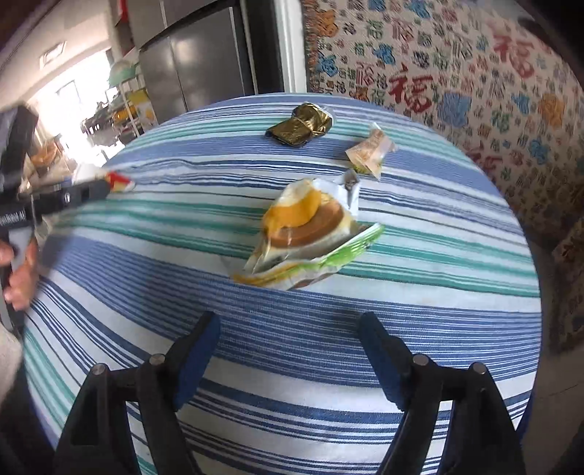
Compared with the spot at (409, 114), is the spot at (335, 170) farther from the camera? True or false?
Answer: false
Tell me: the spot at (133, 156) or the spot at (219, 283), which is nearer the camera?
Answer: spot at (219, 283)
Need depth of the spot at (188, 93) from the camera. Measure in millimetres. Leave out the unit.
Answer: 735
